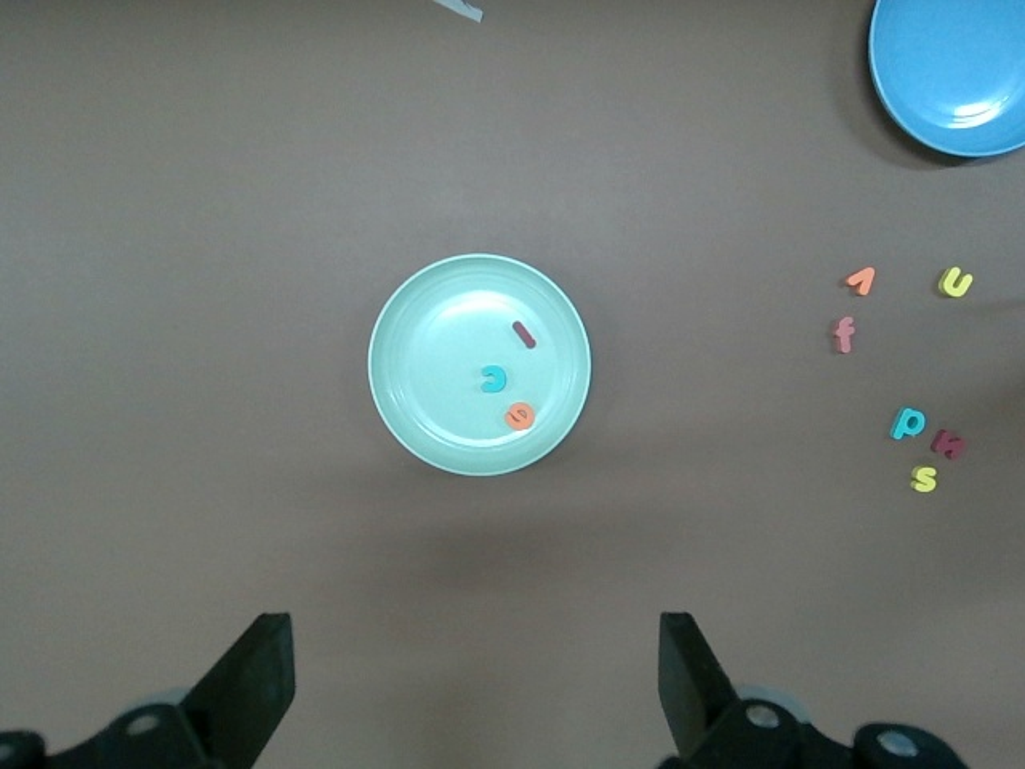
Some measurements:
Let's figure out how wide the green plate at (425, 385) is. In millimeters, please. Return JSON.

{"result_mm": 198}

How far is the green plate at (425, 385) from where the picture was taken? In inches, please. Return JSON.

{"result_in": 22.4}

